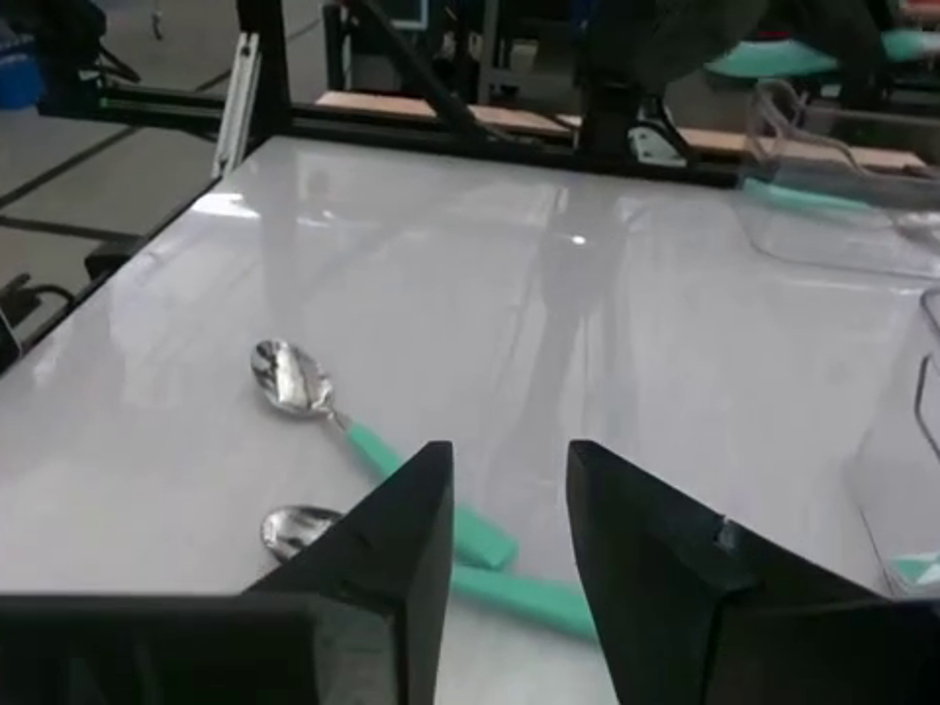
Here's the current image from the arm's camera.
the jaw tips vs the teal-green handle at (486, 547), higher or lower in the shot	Higher.
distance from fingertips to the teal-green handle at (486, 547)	187 millimeters.
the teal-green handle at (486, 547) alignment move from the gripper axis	Right by 7 millimeters, down by 124 millimeters.
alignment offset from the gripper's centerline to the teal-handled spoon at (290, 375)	Left by 102 millimeters, down by 84 millimeters.
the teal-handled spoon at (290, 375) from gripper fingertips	276 millimeters.
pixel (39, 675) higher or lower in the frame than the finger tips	Lower.
